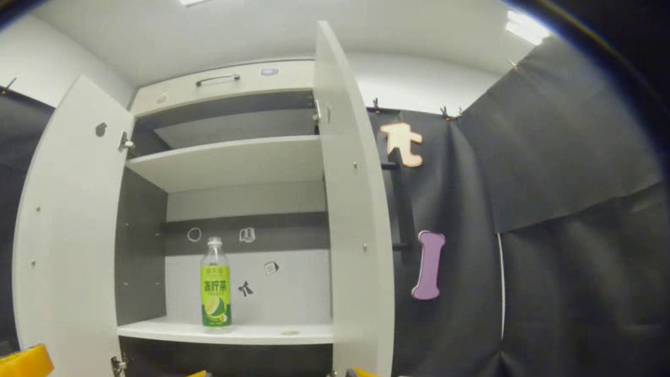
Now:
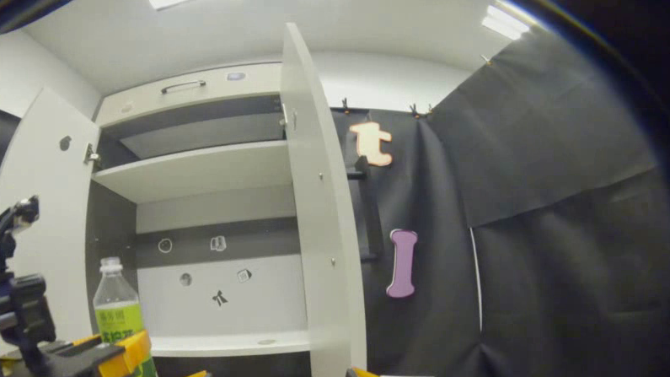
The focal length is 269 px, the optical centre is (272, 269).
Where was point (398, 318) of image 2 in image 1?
[421, 320]
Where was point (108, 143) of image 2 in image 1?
[142, 133]
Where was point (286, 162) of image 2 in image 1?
[319, 156]
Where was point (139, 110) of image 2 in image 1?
[173, 102]
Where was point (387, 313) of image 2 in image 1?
[411, 313]
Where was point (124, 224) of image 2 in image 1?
[155, 212]
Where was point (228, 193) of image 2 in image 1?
[260, 186]
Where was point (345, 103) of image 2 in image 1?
[376, 103]
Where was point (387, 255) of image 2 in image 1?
[416, 252]
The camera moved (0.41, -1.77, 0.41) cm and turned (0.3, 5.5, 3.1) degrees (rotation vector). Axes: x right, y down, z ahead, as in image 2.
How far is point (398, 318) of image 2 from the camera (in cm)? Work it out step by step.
Match in image 1: (421, 320)
Lens distortion: too large to triangulate
Depth ≈ 93.1 cm
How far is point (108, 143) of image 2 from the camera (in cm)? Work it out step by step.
Match in image 1: (142, 133)
Lens distortion: too large to triangulate
Depth ≈ 52.7 cm
